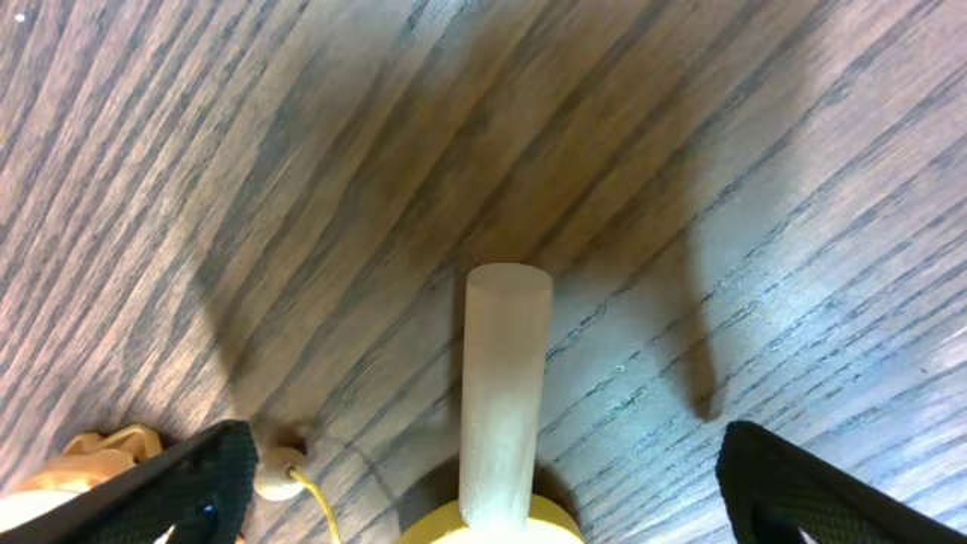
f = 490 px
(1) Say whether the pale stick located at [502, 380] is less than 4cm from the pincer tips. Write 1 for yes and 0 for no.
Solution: 1
